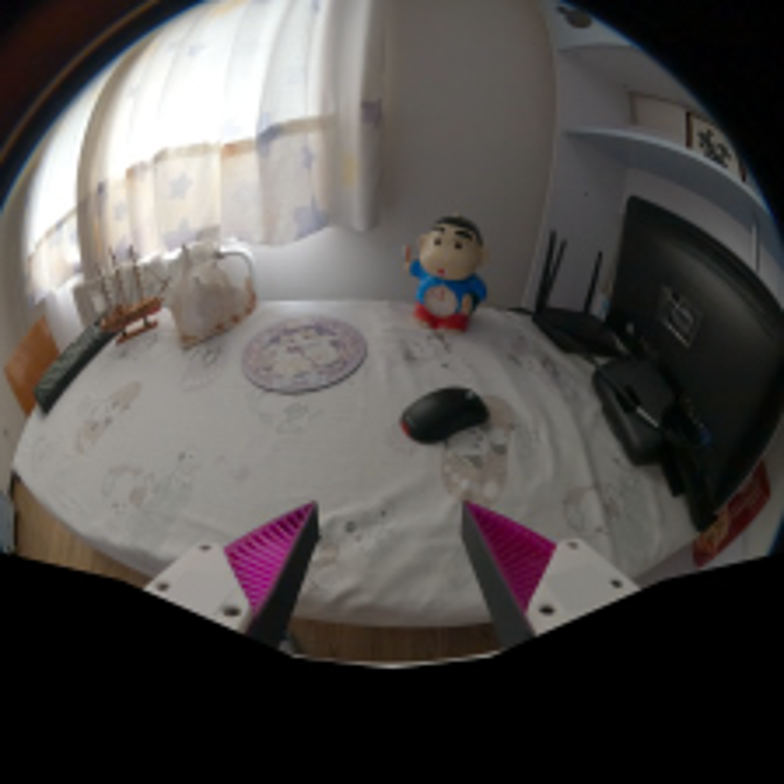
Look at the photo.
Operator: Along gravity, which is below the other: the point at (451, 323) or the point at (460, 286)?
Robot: The point at (451, 323)
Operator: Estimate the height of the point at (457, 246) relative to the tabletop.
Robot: Roughly 0.177 m
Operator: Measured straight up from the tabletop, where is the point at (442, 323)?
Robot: Roughly 0.018 m
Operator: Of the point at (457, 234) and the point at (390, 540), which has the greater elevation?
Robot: The point at (457, 234)
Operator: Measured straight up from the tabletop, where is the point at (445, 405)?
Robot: Roughly 0.029 m
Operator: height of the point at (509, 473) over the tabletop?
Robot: Roughly 0.000 m
